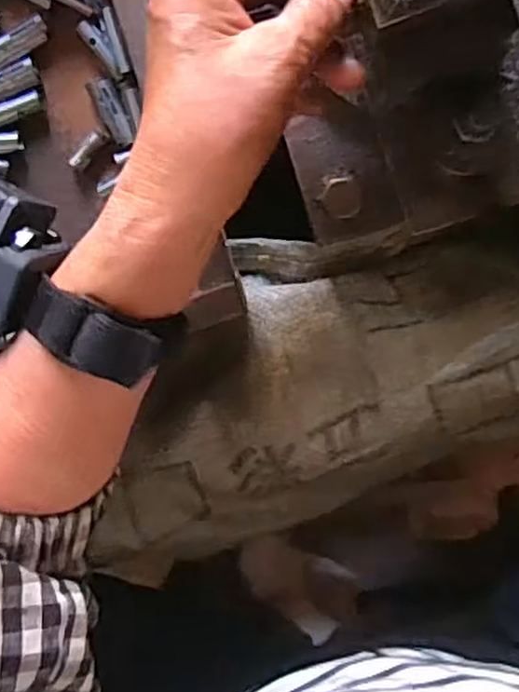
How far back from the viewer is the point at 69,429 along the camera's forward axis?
274 millimetres

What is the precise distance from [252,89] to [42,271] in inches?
4.11

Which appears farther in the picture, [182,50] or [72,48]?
[72,48]

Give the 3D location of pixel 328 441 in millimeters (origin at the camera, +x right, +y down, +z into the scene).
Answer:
(35, 47, 395)

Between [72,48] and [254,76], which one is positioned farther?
[72,48]

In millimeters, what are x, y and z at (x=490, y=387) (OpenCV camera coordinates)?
(120, 18, 387)

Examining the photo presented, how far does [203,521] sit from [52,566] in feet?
0.468

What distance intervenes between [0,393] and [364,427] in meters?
0.196

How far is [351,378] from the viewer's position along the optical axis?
0.383m

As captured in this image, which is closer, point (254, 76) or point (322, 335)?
point (254, 76)

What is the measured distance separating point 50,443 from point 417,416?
0.200 m

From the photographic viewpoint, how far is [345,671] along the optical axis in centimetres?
37.9

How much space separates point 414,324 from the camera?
0.376 metres

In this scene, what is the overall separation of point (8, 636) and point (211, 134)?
7.63 inches

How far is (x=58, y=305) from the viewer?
0.841 feet

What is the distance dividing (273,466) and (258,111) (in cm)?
21.3

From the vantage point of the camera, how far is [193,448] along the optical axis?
1.308 ft

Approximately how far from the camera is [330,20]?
25.1 cm

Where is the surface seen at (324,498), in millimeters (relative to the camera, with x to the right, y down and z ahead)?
(37, 86, 443)

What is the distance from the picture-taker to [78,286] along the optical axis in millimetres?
256

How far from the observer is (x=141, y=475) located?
0.407 metres
